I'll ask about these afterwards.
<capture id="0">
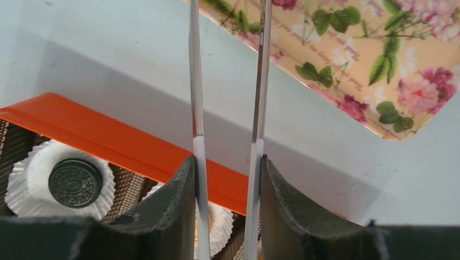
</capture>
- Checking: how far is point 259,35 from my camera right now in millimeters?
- 216 mm
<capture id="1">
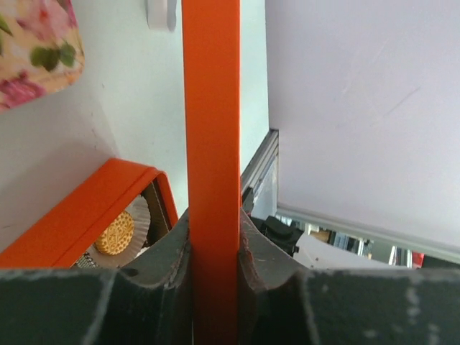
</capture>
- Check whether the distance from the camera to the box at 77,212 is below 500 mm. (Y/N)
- Y
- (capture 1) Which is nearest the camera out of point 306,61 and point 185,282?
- Point 185,282
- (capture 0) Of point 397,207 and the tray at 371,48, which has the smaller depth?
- The tray at 371,48
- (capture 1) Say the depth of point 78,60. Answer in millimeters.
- 238 mm
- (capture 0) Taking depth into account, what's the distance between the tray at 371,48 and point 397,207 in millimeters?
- 164 mm
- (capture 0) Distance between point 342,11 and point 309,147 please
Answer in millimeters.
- 116 mm
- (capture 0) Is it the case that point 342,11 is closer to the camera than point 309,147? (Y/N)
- Y
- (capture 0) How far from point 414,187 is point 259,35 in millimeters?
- 210 mm
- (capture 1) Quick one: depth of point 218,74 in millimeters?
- 83 mm
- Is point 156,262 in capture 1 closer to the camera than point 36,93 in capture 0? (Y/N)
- Y
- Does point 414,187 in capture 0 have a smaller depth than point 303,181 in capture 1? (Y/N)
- Y
